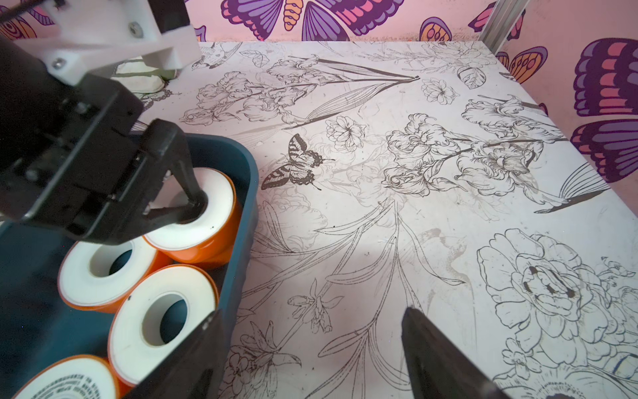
Operator: Is point (x=409, y=18) further away from the camera than point (x=461, y=94)?
Robot: yes
Operator: Where along the depth axis is point (x=207, y=368), counting from the camera, in centimetres? Number only.
Robot: 8.3
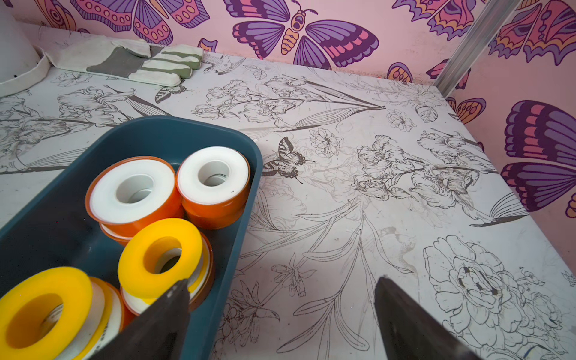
Operator: Is point (x=372, y=163) further away from the camera than point (x=88, y=153)?
Robot: yes
Operator: Where along the depth axis is point (x=451, y=61), counting from the camera, in centimetres? Number only.
Robot: 49.1
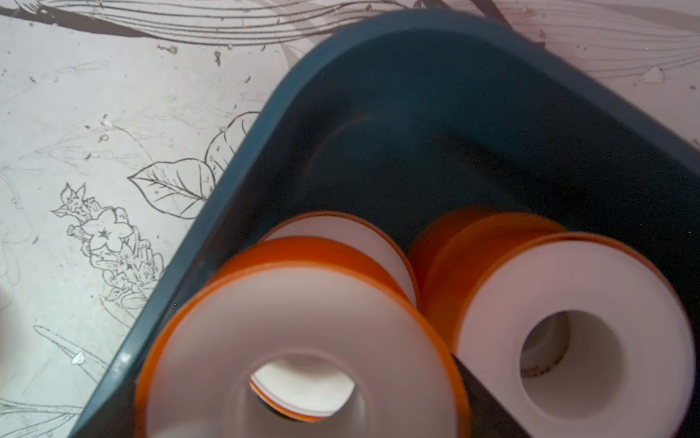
Operator: Is point (x=193, y=68) further away from the camera than point (x=646, y=129)?
Robot: yes
Operator: Where along the depth axis is point (x=187, y=81), counting from the camera, in centimetres? Number only.
Robot: 14.6
